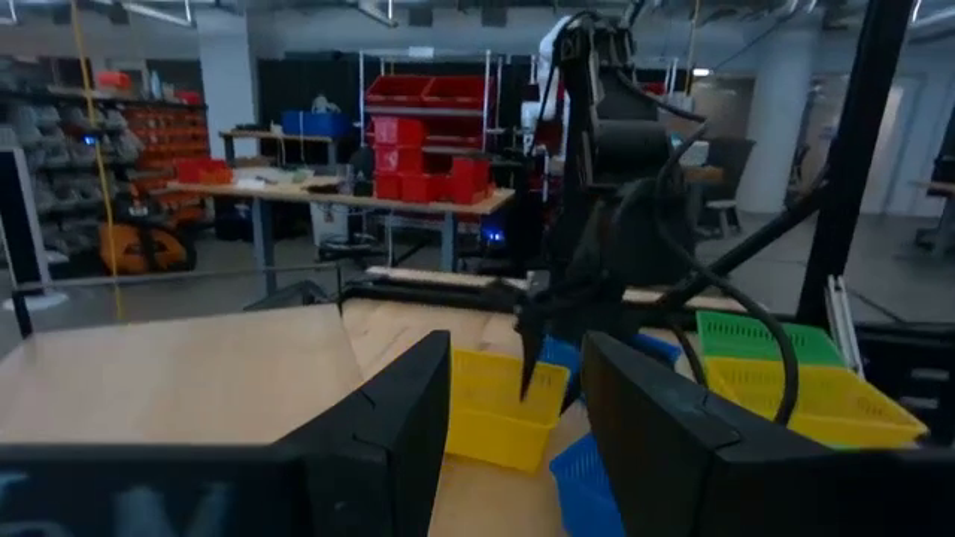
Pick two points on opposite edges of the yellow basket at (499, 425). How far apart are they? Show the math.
Real span ≈ 9.8 cm
Opposite edges: (491, 461), (512, 357)
Span in the image = √((512 - 491)² + (461 - 357)²) = 106 px
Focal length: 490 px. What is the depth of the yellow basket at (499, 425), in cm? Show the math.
Distance = focal length · real span / span in the image = 490 · 9.8 / 106 = 45.3 cm
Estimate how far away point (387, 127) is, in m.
2.291
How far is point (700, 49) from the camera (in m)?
4.390
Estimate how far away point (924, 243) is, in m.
4.561
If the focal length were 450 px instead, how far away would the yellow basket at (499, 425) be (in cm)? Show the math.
Distance = focal length · real span / span in the image = 450 · 9.8 / 106 = 41.6 cm
